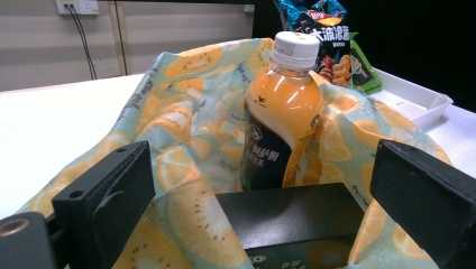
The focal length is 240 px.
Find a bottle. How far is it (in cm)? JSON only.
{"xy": [283, 98], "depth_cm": 16.9}
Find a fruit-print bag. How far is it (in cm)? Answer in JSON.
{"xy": [182, 112], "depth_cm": 14.0}
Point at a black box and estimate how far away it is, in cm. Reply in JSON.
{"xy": [296, 223], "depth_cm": 17.6}
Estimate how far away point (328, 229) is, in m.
0.176
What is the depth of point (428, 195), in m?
0.067
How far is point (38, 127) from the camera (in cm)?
31.7
